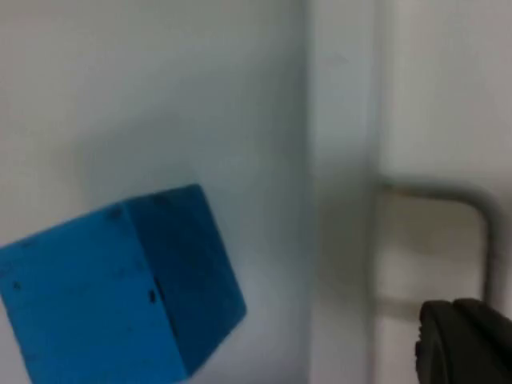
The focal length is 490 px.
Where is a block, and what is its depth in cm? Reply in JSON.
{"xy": [112, 295], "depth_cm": 13.3}
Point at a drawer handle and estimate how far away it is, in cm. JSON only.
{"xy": [491, 232], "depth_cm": 14.4}
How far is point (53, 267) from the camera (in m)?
0.14
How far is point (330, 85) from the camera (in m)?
0.16
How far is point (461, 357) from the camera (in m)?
0.09
